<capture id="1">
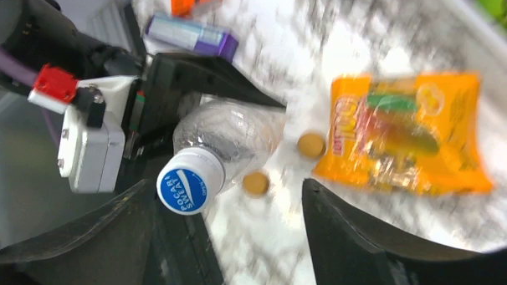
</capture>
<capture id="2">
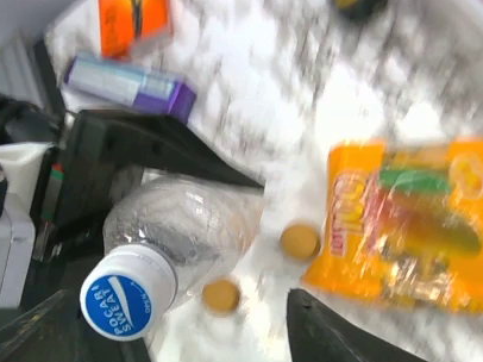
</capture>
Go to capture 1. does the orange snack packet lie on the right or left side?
Right.
